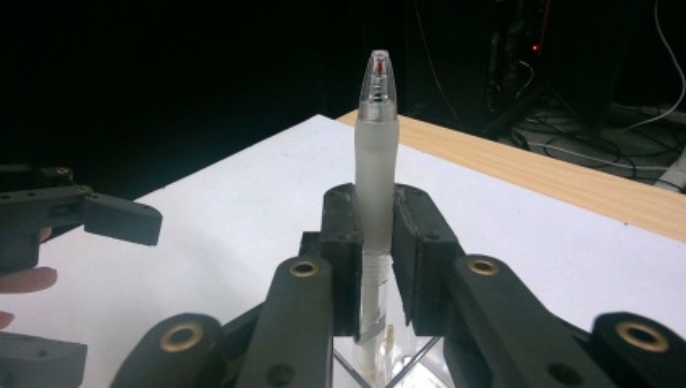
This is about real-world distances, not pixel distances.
Calculate the distance from the spot at (347, 167) to the spot at (172, 206). Answer: About 20.0cm, straight-line.
Nearer to camera: the spot at (646, 34), or the spot at (169, 231)? Answer: The spot at (169, 231) sits closer.
nearer the camera? the spot at (347, 167) or the spot at (567, 115) Answer: The spot at (347, 167) is closest.
How far from the camera would you say the spot at (89, 285) is? Answer: It's about 30.6cm away.
Which sits further from the lens, the spot at (172, 206) or the spot at (505, 133)? Answer: The spot at (505, 133), it's more distant.
